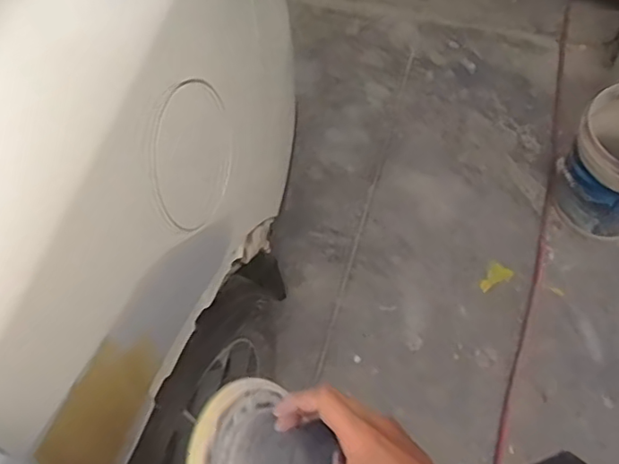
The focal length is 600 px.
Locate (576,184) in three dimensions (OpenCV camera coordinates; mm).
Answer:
(750, -132, 1659)

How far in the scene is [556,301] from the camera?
1646mm

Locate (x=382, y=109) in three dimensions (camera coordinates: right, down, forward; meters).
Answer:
(0.255, -0.423, 2.071)

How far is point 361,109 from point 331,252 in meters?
0.558

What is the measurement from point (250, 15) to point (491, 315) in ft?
3.713

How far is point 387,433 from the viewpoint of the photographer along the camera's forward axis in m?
0.457

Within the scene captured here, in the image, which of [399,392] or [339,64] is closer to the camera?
[399,392]

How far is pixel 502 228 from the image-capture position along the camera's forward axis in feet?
5.918

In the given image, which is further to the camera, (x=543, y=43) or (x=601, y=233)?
(x=543, y=43)

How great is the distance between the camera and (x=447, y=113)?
6.820ft

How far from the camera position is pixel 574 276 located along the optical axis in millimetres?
1693

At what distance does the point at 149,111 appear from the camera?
0.654m

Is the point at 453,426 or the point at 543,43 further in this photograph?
the point at 543,43

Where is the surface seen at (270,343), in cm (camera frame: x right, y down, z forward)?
(-8.4, 24.5, 132.5)

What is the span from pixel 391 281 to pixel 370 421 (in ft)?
4.304

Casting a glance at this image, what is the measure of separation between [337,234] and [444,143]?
0.484m

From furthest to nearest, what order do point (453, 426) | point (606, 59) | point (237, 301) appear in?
1. point (606, 59)
2. point (453, 426)
3. point (237, 301)

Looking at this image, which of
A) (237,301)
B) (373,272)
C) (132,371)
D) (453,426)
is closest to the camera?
(132,371)

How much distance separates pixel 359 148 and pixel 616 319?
918 mm

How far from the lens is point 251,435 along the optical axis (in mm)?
490

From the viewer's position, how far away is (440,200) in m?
1.872

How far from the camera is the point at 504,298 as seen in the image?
1.664 meters

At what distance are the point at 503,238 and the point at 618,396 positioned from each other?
1.721ft
